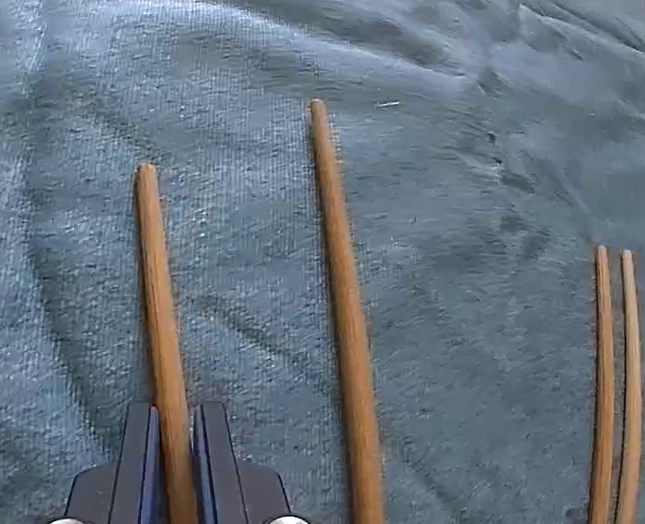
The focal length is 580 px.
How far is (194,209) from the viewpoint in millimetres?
147

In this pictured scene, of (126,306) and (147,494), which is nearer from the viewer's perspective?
(147,494)

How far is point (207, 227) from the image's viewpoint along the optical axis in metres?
0.147

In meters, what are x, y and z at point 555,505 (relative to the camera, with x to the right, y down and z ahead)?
(0.082, 0.078, 0.169)

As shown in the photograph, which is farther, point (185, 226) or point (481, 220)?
point (481, 220)

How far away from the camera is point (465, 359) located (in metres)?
0.170

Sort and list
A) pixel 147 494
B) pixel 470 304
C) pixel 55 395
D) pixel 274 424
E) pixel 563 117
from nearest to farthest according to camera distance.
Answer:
pixel 147 494, pixel 55 395, pixel 274 424, pixel 470 304, pixel 563 117

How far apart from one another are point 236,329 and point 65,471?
0.054 meters

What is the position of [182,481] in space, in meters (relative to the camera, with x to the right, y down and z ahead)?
(-0.029, 0.049, 0.117)

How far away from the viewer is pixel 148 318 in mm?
130

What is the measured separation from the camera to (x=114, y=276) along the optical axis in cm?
13.0

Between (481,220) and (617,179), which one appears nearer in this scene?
(481,220)

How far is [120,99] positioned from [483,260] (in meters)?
0.126

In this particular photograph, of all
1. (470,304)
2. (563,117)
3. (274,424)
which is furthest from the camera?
(563,117)

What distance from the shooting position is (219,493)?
0.083 meters

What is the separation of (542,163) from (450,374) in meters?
0.110

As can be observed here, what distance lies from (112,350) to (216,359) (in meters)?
0.025

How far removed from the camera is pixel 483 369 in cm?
17.2

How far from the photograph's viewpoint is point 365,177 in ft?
0.584

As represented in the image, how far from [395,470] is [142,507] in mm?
84

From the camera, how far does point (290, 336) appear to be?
14.6cm

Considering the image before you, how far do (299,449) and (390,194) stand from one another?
3.32 inches

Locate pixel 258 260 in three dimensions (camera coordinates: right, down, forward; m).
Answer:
(-0.017, 0.000, 0.150)
